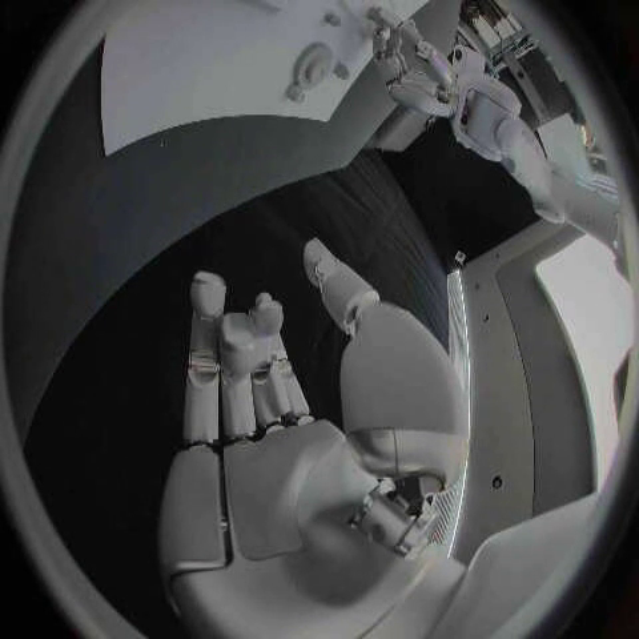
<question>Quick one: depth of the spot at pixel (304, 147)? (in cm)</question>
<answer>34.8</answer>
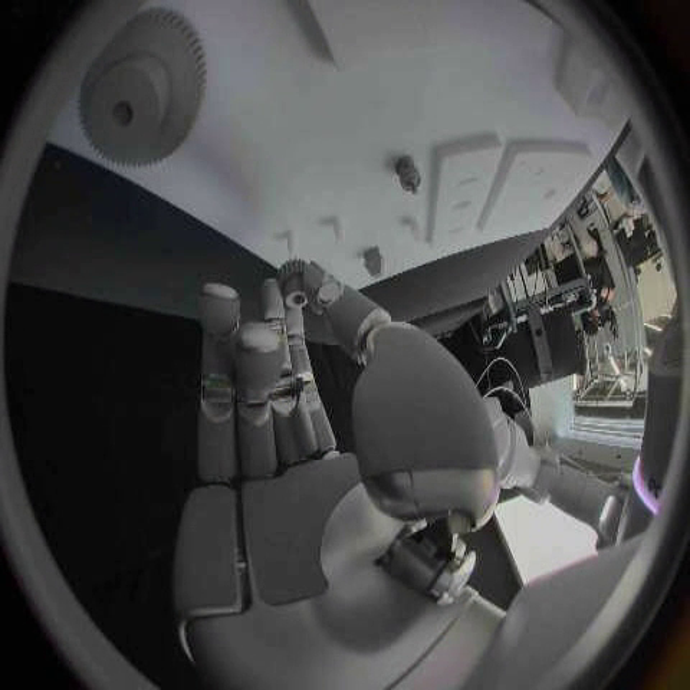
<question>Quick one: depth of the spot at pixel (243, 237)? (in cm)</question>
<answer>13.9</answer>
